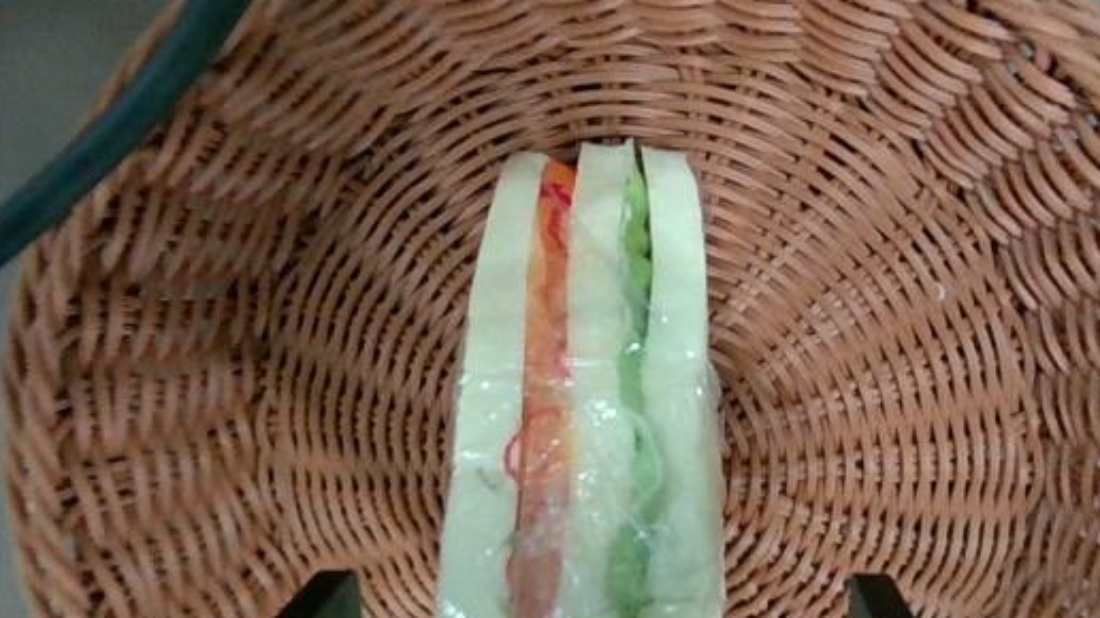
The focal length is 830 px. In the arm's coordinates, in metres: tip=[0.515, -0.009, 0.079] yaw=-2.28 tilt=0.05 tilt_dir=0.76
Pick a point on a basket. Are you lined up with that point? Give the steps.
Basket: pixel (1000, 363)
Where the gripper would land: (611, 584)
Offset right in the picture ≈ 0.096 m
Offset up in the picture ≈ 0.031 m
Picture right, in the arm's axes = (cos(yaw), sin(yaw)) = (cos(-2.28), sin(-2.28)) = (-0.651, -0.759)
Picture up, in the arm's axes = (-sin(yaw), cos(yaw)) = (0.759, -0.651)
Move = offset right × picture right + offset up × picture up = 0.096 × (-0.651, -0.759) + 0.031 × (0.759, -0.651) = (-0.039, -0.093) m
Goal = tip + move = (0.515, -0.009) + (-0.039, -0.093) = (0.476, -0.102) m
Distance to move = √((-0.039)² + (-0.093)²) = 0.101 m
Lined up (within 0.02 m)? 0.101 ≥ 0.02, so no
